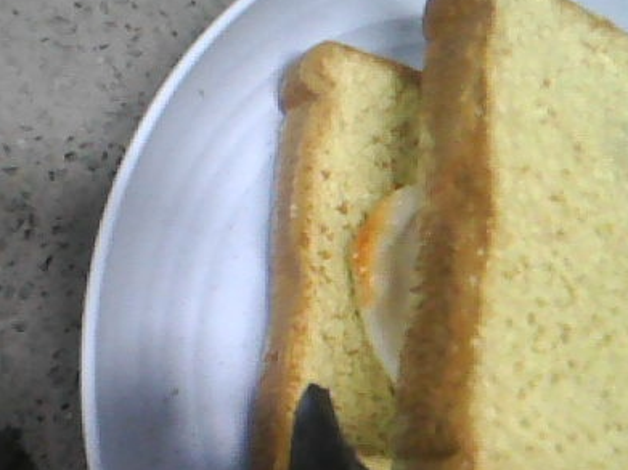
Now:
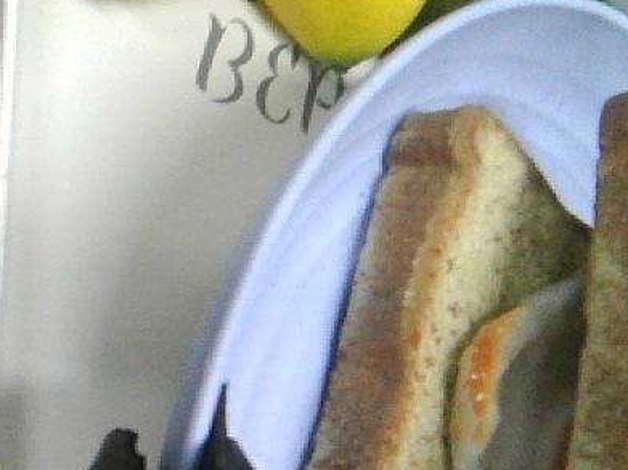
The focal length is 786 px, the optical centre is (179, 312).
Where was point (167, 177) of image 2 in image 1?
out of view
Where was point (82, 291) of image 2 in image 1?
out of view
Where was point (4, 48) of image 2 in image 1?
out of view
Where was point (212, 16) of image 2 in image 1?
out of view
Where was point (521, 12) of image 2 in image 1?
out of view
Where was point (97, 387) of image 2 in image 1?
out of view
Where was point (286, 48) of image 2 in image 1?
out of view
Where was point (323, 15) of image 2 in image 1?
out of view
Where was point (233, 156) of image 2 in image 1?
out of view
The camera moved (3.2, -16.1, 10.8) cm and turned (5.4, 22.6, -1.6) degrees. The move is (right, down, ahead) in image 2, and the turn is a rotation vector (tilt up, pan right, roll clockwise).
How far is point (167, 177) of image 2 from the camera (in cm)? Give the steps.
Match in image 1: out of view, so can't triangulate
Depth ≈ 20.8 cm
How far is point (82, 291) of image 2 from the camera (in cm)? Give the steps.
Match in image 1: out of view, so can't triangulate
Depth ≈ 18.4 cm
